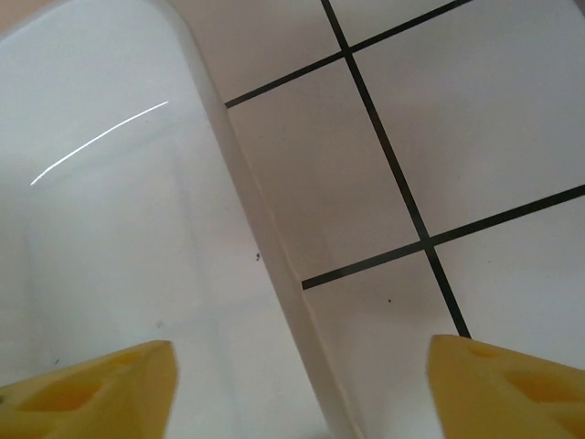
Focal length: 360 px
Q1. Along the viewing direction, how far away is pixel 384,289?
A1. 15.1 cm

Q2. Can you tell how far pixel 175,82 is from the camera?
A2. 19.7 cm

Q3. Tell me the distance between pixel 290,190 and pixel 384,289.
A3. 6.1 cm

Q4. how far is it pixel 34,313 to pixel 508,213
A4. 23.7 cm

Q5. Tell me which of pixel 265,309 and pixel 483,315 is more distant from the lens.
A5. pixel 265,309

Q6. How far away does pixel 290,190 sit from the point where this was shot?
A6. 16.9 cm

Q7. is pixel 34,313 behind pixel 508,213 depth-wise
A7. yep

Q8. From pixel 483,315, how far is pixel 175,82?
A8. 18.8 cm

